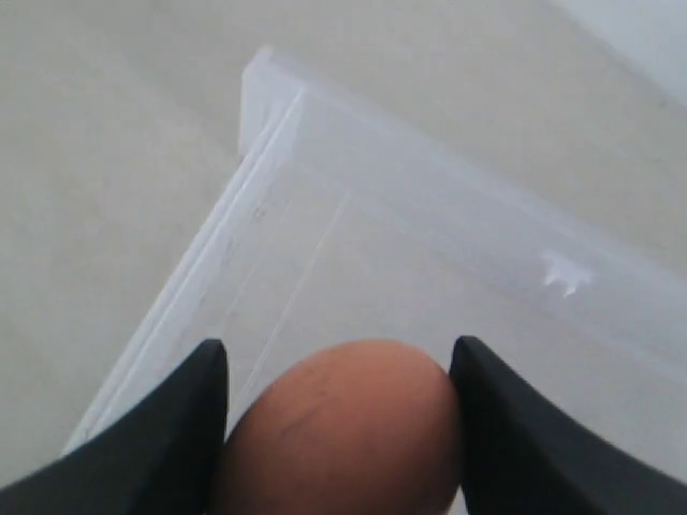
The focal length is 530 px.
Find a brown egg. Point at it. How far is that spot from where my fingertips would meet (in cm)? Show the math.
Where the fingertips would meet: pixel (339, 376), depth ≈ 12.0 cm
Brown egg: pixel (354, 433), depth ≈ 8.7 cm
Ahead = object depth - fingertip depth = 8.7 - 12.0 = -3.3 cm
Right of the fingertips ≈ 0.3 cm
Down from the fingertips ≈ 0.1 cm
Total distance = sqrt(ahead^2 + right^2 + down^2) = sqrt((-3.3)^2 + 0.3^2 + 0.1^2) = 3.3 cm
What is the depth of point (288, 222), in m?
0.276
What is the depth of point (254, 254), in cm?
26.6
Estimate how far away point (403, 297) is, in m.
0.277
